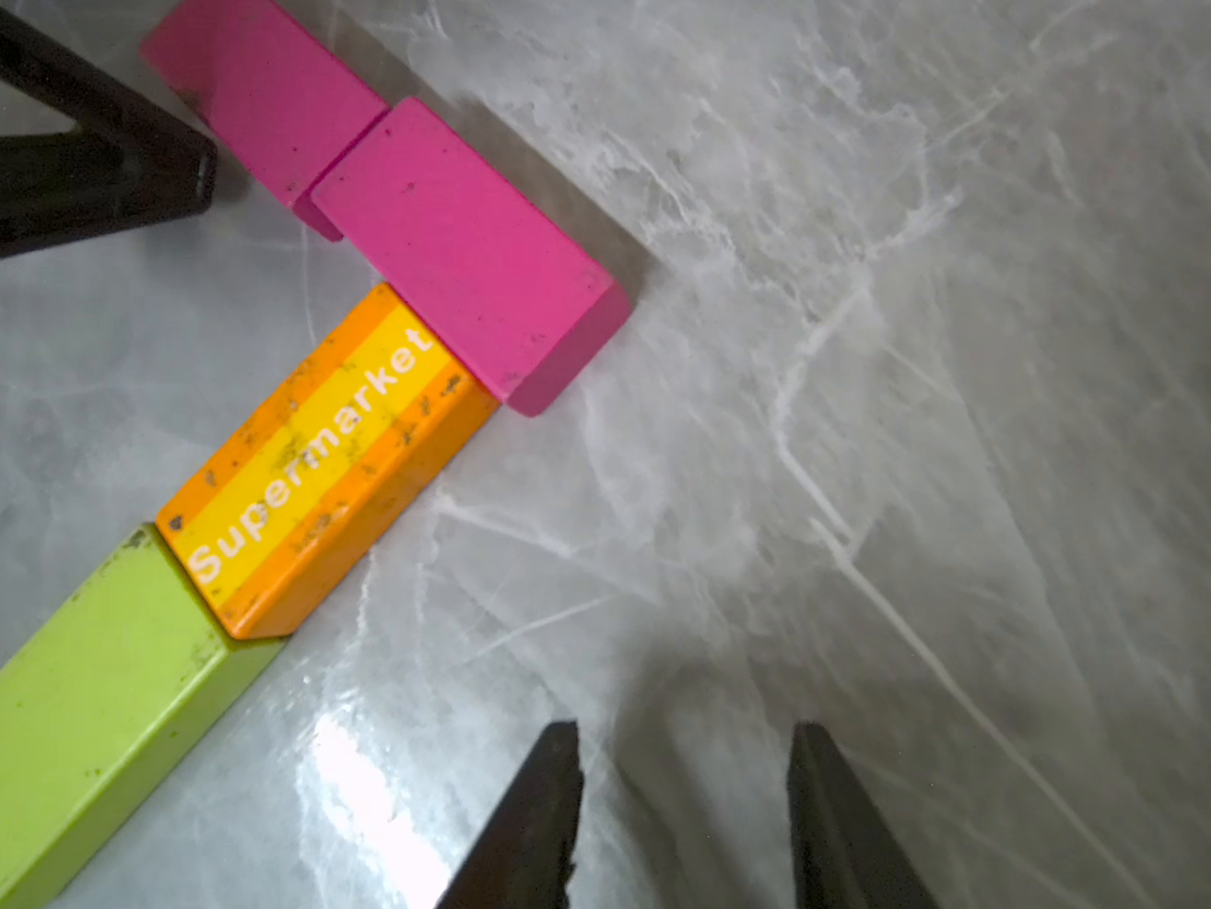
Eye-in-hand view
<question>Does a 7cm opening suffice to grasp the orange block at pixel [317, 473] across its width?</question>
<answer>yep</answer>
